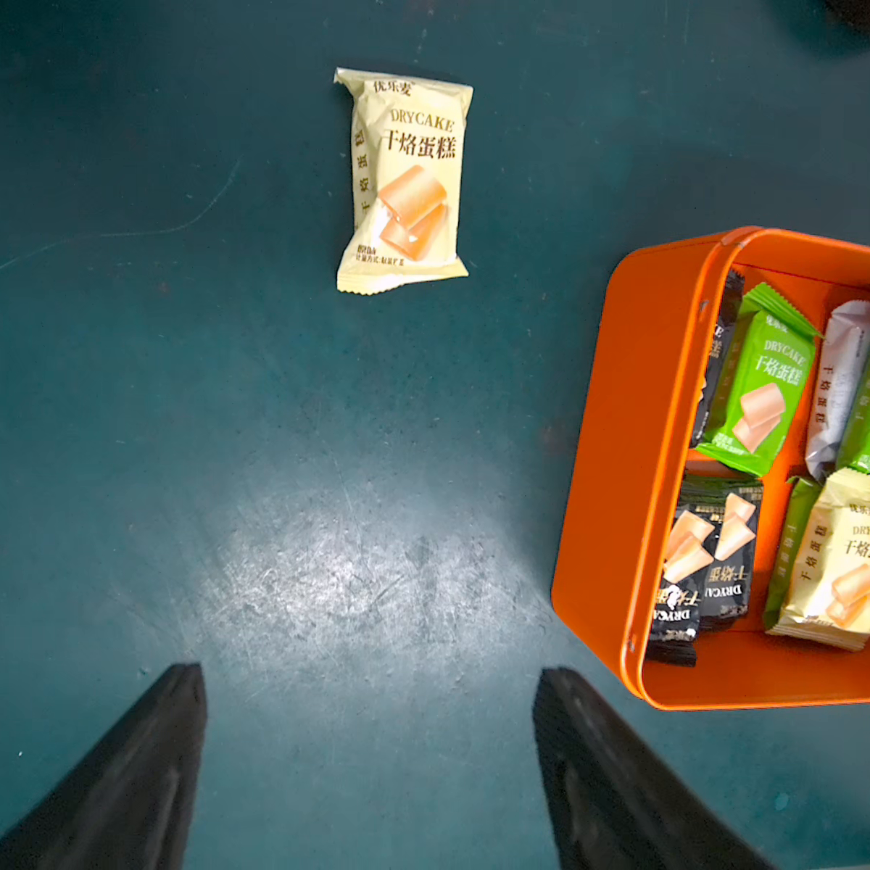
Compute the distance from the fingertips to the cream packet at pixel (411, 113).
18.3 centimeters
